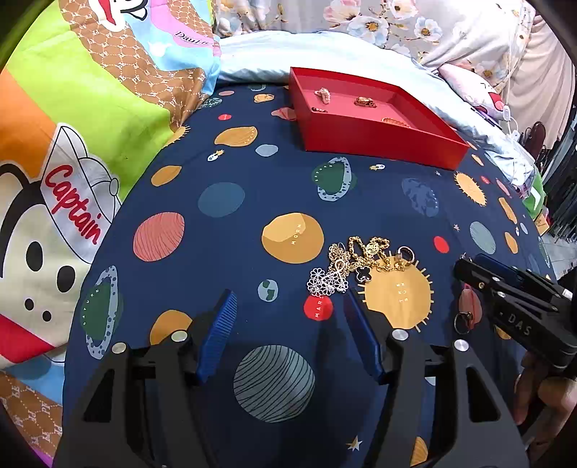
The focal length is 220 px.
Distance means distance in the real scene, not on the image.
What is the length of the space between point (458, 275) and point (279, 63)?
0.49 m

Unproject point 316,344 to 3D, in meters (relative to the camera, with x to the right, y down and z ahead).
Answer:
(0.017, 0.067, 0.122)

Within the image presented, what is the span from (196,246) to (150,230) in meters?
0.05

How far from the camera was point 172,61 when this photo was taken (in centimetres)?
27.1

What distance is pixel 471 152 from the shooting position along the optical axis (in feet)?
1.10

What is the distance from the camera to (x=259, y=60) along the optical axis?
379 millimetres

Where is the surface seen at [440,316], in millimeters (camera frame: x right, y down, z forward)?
(120, 66, 136)

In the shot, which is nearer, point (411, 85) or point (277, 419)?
point (277, 419)

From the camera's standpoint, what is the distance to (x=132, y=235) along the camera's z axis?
0.15 meters

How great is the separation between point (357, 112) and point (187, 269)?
0.35m

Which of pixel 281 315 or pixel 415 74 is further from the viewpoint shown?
pixel 415 74

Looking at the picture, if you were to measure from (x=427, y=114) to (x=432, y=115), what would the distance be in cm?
1.4

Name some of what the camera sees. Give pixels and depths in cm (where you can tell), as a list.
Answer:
- ring [410, 251]
- red tray [379, 142]: 22.4 cm
- bright monkey-print quilt [72, 126]

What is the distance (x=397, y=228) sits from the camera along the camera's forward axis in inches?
7.15

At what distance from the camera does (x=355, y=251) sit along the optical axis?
164mm

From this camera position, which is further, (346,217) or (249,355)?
(346,217)

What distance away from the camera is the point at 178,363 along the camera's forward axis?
5.9 cm

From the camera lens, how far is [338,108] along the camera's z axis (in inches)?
12.79
